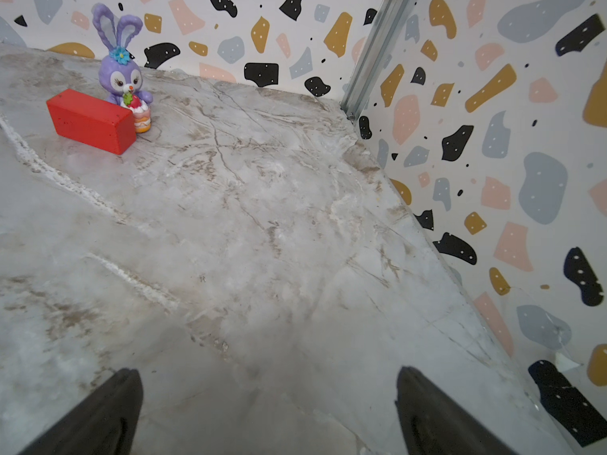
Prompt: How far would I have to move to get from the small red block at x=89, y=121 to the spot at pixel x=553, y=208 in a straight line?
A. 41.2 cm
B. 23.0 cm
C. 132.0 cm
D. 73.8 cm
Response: A

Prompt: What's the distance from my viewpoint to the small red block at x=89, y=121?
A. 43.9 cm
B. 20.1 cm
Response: B

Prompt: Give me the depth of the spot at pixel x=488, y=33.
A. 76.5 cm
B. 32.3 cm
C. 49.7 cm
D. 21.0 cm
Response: B

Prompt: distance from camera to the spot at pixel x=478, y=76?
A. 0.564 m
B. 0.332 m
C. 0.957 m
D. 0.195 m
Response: B

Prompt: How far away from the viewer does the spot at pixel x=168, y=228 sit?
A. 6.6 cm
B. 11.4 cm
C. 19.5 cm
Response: C

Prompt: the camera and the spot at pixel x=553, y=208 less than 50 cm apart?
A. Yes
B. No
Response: A

